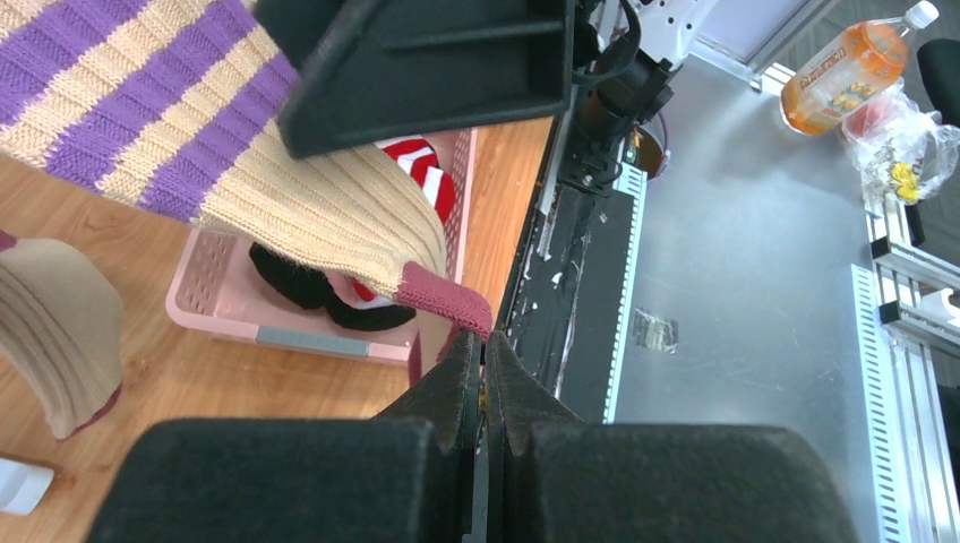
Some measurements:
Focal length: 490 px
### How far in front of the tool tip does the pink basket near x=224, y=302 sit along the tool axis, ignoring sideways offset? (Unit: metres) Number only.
0.170

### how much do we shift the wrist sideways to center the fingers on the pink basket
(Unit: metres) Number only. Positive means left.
0.234

